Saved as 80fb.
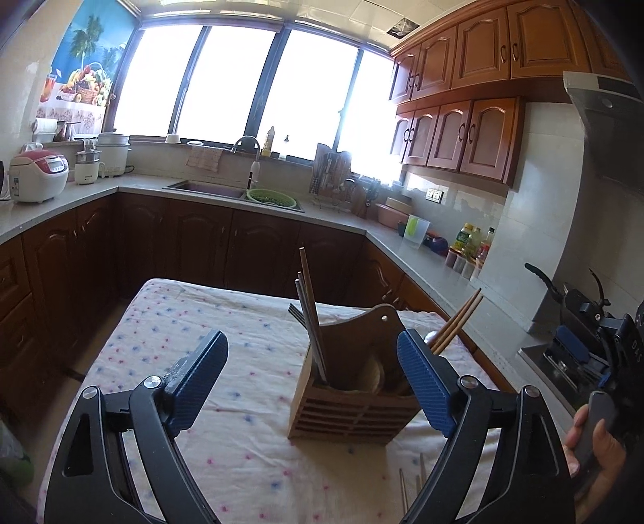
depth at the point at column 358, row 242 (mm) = 1360
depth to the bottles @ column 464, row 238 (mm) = 1158
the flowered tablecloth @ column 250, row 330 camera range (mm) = 439
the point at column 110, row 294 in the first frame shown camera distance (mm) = 1146
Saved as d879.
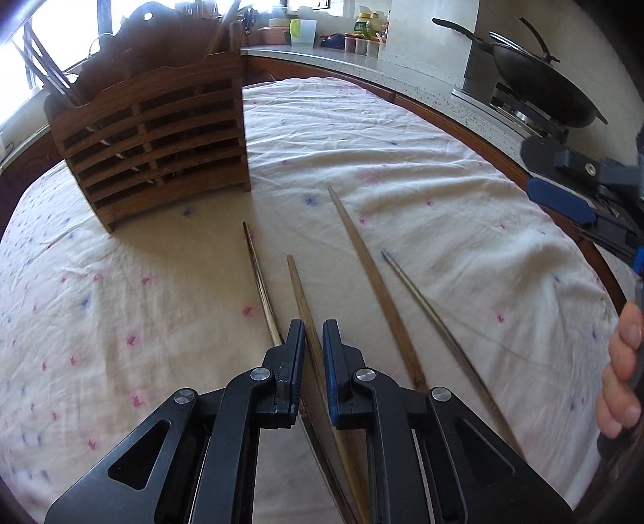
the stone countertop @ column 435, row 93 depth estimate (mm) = 332
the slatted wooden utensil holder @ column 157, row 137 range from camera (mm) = 131
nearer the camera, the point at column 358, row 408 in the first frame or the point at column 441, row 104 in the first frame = point at column 358, row 408 in the first frame
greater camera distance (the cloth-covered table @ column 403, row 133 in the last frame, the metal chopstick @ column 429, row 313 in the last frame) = cloth-covered table
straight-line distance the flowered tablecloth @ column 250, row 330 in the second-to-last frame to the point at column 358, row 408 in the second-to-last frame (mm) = 267
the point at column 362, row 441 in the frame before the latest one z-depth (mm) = 270
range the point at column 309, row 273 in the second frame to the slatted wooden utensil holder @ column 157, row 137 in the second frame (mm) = 141
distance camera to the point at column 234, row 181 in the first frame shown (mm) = 1613
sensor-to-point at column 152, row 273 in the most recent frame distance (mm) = 143
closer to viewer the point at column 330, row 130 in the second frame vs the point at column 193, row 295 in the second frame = point at column 193, row 295 in the second frame
